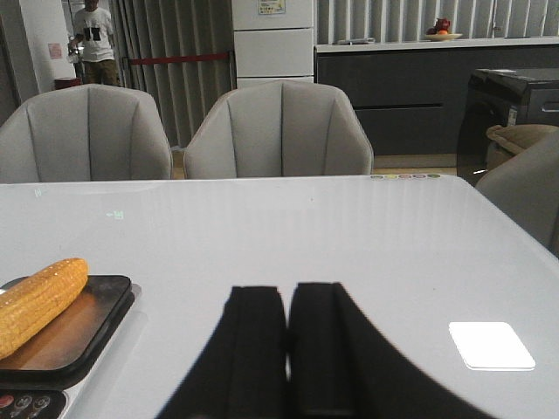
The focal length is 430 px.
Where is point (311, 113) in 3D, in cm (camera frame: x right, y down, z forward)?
(9.0, -22.5, 112.2)

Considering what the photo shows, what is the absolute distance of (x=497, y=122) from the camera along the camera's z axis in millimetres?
1734

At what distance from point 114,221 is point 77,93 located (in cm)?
63.7

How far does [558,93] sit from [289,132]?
3.500ft

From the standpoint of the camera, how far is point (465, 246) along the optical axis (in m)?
0.576

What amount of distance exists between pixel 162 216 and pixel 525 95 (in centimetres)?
145.4

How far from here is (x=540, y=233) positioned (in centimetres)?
74.0

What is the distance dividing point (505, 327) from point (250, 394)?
42.3 cm

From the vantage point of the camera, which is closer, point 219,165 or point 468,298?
point 468,298

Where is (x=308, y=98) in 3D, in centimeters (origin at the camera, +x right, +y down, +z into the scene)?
(8.4, -26.6, 113.0)

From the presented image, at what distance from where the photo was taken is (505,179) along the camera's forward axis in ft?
2.413

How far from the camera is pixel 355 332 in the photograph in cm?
9.4

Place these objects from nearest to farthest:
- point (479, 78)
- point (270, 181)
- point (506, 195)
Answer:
1. point (506, 195)
2. point (270, 181)
3. point (479, 78)

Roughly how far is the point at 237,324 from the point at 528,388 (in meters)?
0.353

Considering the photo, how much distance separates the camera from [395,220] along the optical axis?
66.1 cm

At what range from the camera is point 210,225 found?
0.670 m

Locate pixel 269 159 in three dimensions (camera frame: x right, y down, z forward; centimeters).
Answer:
(-2.0, -10.9, 116.4)

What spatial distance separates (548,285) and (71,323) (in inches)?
19.59

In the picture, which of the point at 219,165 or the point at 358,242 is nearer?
the point at 358,242

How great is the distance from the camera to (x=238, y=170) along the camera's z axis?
3.785ft

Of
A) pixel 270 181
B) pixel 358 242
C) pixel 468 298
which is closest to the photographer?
pixel 468 298

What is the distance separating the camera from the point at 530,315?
0.438m

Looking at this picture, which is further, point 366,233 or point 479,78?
point 479,78
